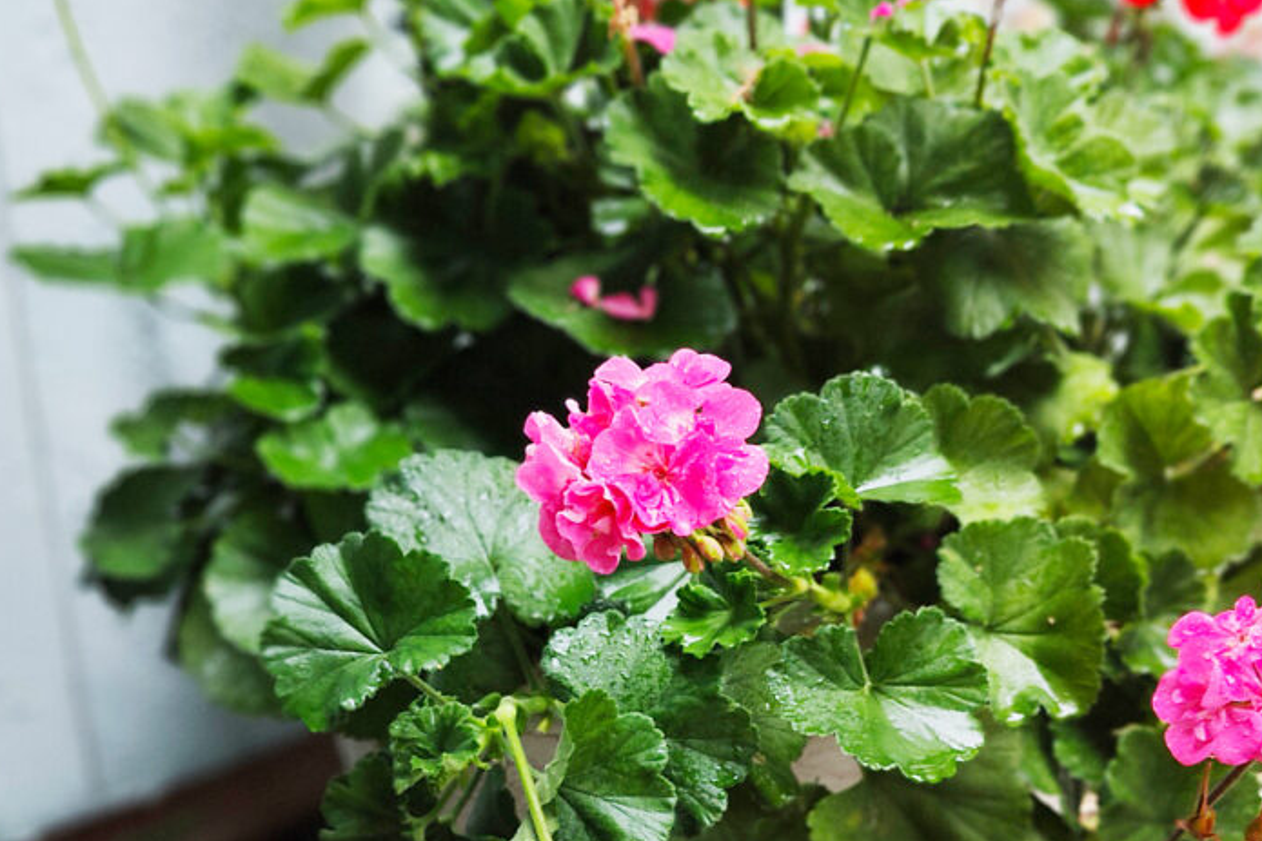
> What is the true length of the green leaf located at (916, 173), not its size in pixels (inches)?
3.2
